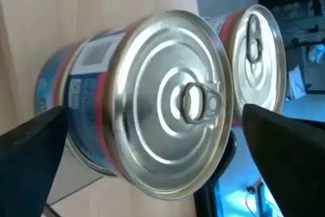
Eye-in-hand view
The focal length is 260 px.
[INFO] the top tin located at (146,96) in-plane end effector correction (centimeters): 0.2 to the left; 1.1 up
